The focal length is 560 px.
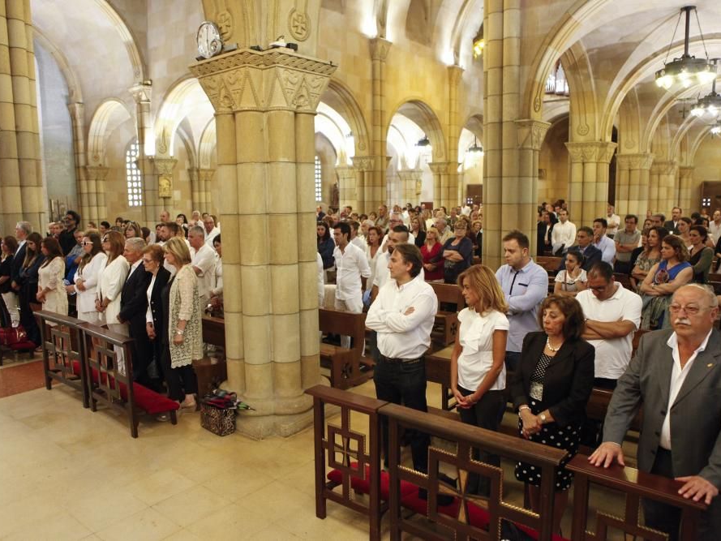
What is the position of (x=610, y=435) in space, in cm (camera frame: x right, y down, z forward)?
(130, 86, 290)

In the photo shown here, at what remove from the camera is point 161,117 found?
16.2 meters

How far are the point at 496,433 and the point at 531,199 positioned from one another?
7.44m

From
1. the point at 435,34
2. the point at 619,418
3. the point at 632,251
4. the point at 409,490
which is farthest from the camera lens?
the point at 435,34

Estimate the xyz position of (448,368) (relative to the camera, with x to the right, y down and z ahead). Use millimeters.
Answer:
(779, 866, 4908)

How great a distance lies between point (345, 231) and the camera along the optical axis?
276 inches

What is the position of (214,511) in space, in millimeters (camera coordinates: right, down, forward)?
(-1034, 1705, 3927)

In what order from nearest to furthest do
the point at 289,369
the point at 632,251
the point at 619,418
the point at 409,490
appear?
1. the point at 619,418
2. the point at 409,490
3. the point at 289,369
4. the point at 632,251

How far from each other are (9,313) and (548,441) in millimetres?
7666

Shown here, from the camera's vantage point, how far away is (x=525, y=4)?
386 inches

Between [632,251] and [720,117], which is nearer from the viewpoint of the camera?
[632,251]

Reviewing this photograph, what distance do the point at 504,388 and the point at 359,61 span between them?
13583 millimetres

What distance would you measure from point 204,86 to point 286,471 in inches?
140

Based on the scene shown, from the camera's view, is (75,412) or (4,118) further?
(4,118)

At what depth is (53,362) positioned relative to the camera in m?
7.27

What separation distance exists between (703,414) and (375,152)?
46.3 feet

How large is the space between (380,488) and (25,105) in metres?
10.0

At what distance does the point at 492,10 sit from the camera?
31.9ft

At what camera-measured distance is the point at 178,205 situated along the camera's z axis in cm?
2119

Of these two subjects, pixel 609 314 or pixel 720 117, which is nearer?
pixel 609 314

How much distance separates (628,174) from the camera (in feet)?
60.7

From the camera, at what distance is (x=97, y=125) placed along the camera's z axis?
1921cm

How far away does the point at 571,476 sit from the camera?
3.54m
